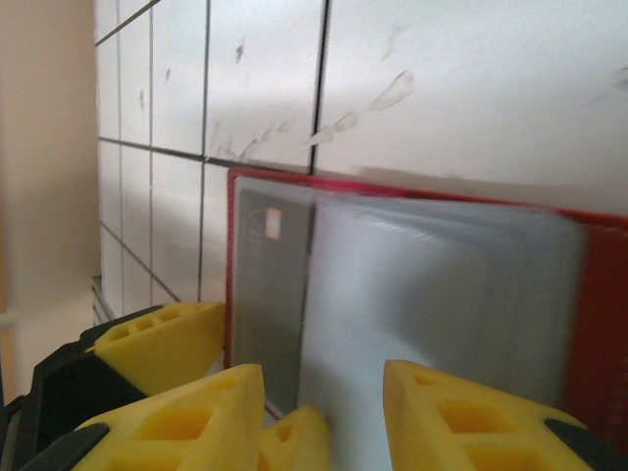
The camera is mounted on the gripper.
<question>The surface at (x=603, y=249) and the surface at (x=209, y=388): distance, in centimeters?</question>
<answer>8.1 centimeters</answer>
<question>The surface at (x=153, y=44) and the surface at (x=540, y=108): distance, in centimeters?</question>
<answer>27.5 centimeters</answer>
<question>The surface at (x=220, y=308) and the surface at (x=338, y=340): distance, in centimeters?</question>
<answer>9.1 centimeters</answer>
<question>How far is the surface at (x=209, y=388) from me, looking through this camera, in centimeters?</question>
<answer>7.7 centimeters</answer>
